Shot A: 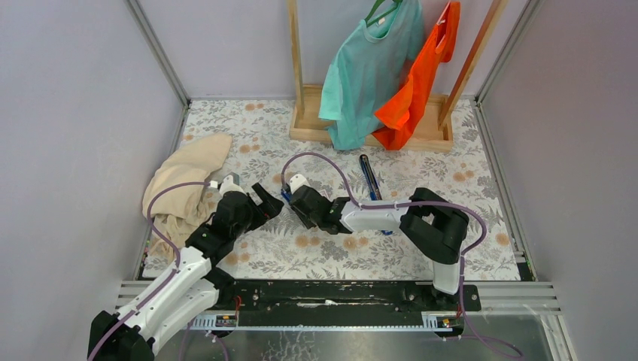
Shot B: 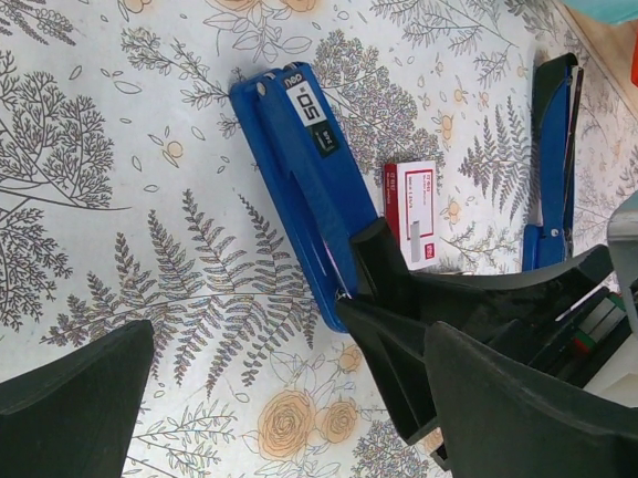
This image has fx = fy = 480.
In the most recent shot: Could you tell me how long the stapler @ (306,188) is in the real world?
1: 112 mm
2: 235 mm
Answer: 1
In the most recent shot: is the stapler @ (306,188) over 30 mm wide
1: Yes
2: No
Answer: 1
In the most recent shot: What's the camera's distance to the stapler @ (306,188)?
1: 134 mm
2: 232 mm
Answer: 2
